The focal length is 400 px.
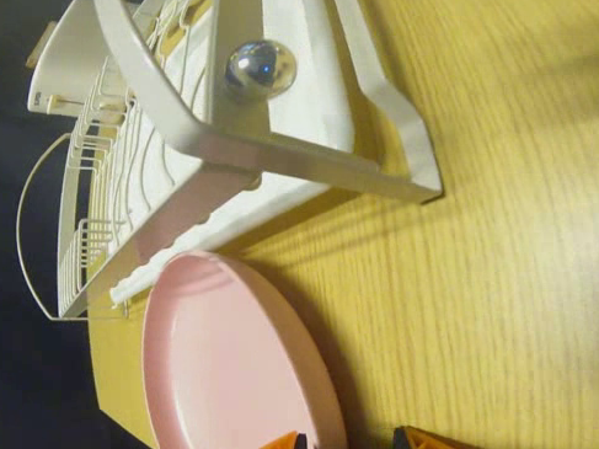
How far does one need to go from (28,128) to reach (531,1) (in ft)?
3.78

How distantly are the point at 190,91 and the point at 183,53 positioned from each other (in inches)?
2.52

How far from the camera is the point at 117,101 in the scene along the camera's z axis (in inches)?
20.13

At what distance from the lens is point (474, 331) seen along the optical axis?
112mm

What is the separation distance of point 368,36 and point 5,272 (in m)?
1.00

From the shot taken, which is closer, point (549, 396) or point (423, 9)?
point (549, 396)

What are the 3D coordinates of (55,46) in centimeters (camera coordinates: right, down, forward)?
(-34.0, -29.3, 42.7)

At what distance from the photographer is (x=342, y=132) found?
0.481ft

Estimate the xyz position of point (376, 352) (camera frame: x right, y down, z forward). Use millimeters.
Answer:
(28, 54, 140)

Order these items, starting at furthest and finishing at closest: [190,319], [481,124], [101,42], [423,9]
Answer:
[101,42] > [190,319] > [423,9] > [481,124]

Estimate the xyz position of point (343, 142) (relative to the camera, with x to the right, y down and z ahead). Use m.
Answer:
(0.015, -0.035, 0.145)

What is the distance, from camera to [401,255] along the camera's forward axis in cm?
14.1

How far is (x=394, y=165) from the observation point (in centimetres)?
15.2

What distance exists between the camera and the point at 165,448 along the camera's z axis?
0.24 meters

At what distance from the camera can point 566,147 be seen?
0.10 meters

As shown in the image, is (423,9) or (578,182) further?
(423,9)

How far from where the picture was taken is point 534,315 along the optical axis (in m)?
0.10

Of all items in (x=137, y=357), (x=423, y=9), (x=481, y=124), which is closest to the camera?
(x=481, y=124)

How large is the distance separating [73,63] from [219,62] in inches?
19.80

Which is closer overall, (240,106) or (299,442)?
(240,106)

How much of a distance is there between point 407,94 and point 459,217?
0.07 meters

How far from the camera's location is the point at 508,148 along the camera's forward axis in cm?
11.4

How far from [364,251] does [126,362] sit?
390 mm
